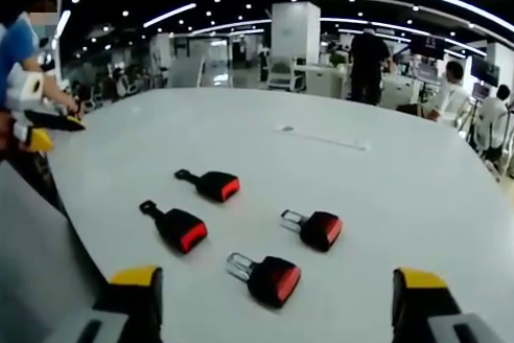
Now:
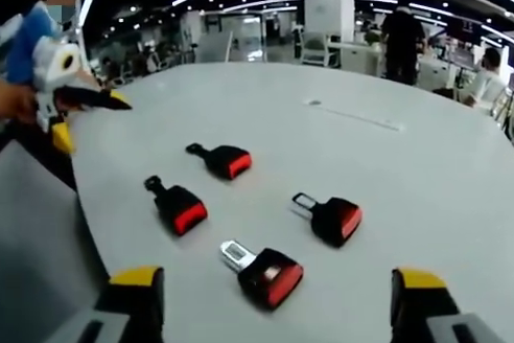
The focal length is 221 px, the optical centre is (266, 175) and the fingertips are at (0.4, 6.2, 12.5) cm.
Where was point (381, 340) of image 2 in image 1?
[382, 337]
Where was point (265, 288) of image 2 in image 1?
[272, 290]
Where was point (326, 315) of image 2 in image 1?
[324, 308]
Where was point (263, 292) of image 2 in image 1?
[270, 294]
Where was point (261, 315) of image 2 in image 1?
[270, 314]
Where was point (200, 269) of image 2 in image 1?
[209, 280]
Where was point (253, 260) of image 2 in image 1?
[257, 268]
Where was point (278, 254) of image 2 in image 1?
[279, 260]
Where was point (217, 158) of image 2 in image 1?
[209, 183]
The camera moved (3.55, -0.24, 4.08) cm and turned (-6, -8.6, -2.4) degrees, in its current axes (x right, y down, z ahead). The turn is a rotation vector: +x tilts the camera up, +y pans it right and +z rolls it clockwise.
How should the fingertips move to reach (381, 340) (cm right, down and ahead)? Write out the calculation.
In image 1: (382, 337)
Lens distortion: too large to triangulate
Depth by eye ≈ 13.8 cm
Right of the camera ≈ 10.5 cm
Down from the camera ≈ 15.0 cm
Offset = (right, down, depth) - fingertips = (10.5, 15.0, 13.8) - (0.4, 6.2, 12.5) = (10.1, 8.8, 1.3) cm
Between the fingers? no
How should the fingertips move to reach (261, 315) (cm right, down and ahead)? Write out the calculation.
In image 1: (270, 314)
Lens distortion: noticeable, but triangulation still works here
Without the rotation = (270, 314) rotated by (6, 8.6, 2.4) degrees = (297, 286)
Parallax in x = 297 - 261 = 36 px
Pixels from centre = 297 - 266 = 31 px
Depth = (focal length × move right - pixels from centre × move ahead) / parallax = (221 × 3.55 - 31 × 4.08) / 36 = (784.55 - 126.48) / 36 = 658.07 / 36 = 18.3 cm
Right of the camera ≈ -0.5 cm
Down from the camera ≈ 13.5 cm
Offset = (right, down, depth) - fingertips = (-0.5, 13.5, 18.3) - (0.4, 6.2, 12.5) = (-0.9, 7.3, 5.8) cm
Between the fingers? no
